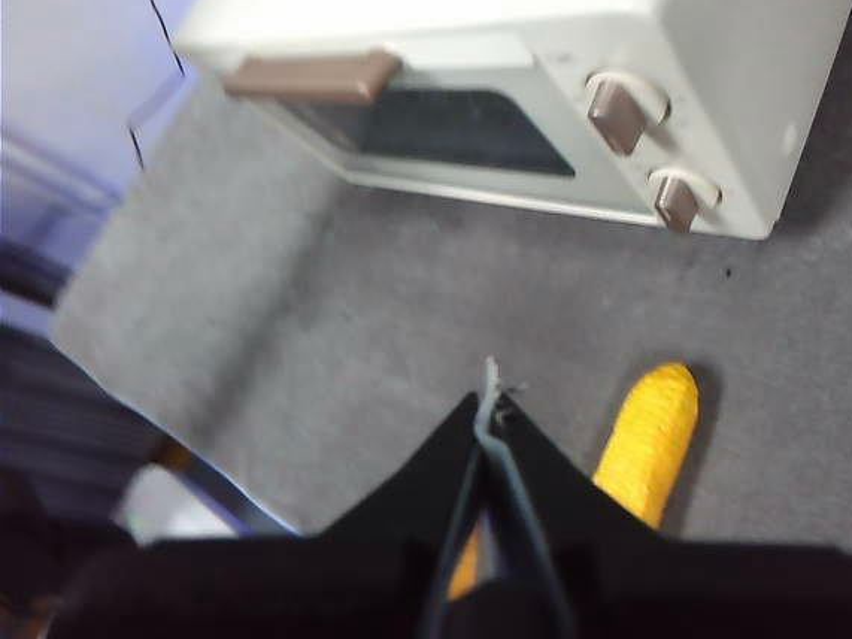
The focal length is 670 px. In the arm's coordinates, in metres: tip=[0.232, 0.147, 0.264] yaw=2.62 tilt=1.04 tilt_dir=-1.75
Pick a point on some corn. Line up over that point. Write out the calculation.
Corn: at (648, 444)
Spot straight below the gripper: (744, 592)
Offset right in the image ≈ -0.027 m
Offset up in the image ≈ 0.064 m
Image right, in the arm's axes = (cos(yaw), sin(yaw)) = (cos(2.62), sin(2.62)) = (-0.867, 0.498)
Image up, in the arm's axes = (-sin(yaw), cos(yaw)) = (-0.498, -0.867)
Move = offset right × image right + offset up × image up = -0.027 × (-0.867, 0.498) + 0.064 × (-0.498, -0.867) = (-0.008, -0.069) m
New position = tip + move = (0.232, 0.147) + (-0.008, -0.069) = (0.224, 0.078) m
Length of the move = √((-0.008)² + (-0.069)²) = 0.069 m
Lined up already (within 0.02 m)? 0.069 ≥ 0.02, so no
